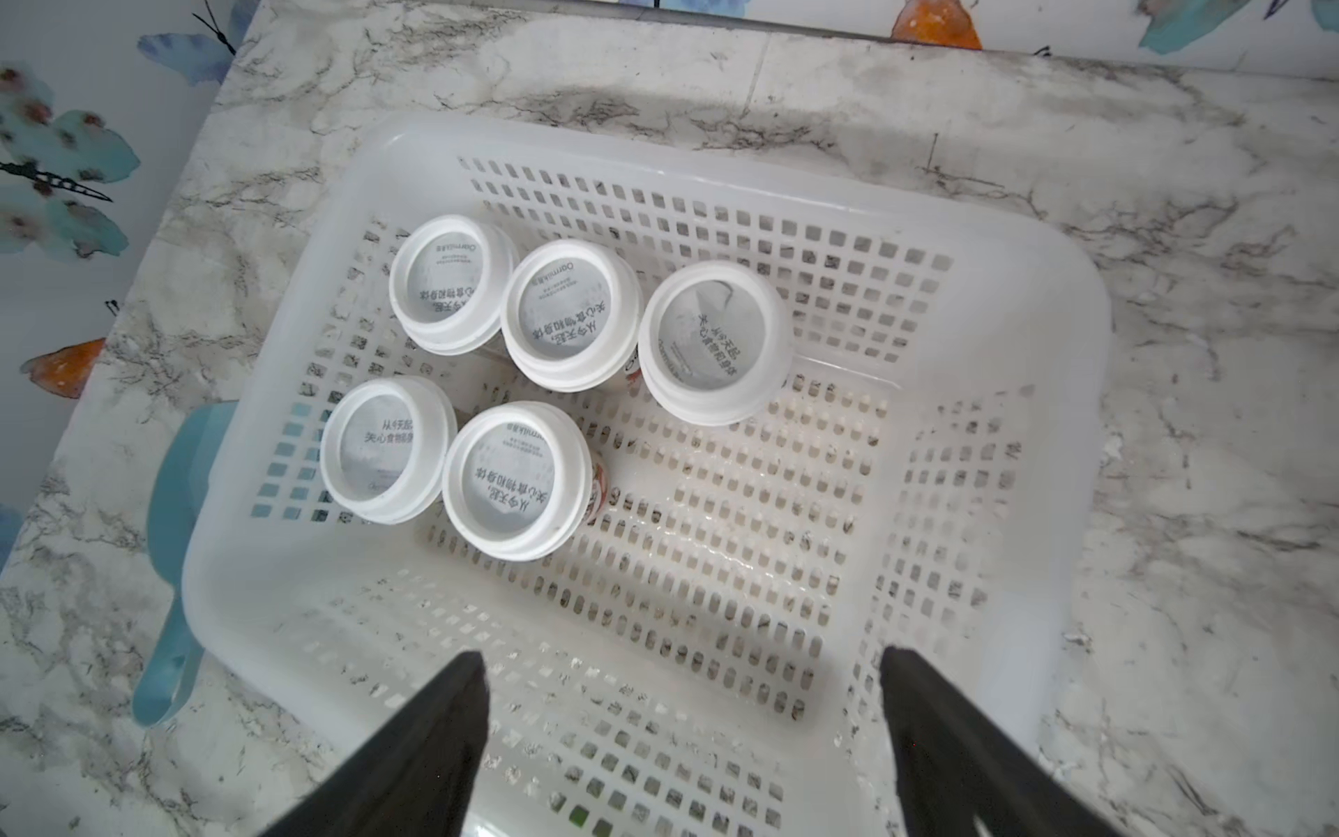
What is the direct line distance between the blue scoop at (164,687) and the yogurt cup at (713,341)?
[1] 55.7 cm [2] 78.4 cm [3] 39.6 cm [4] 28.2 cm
3
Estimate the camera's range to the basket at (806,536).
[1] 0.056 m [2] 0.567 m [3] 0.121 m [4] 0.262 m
4
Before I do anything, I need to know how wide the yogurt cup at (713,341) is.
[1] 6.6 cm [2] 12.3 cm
1
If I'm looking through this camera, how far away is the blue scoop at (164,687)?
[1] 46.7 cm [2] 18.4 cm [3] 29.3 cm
3
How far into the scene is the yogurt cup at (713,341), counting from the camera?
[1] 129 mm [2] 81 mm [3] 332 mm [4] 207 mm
4
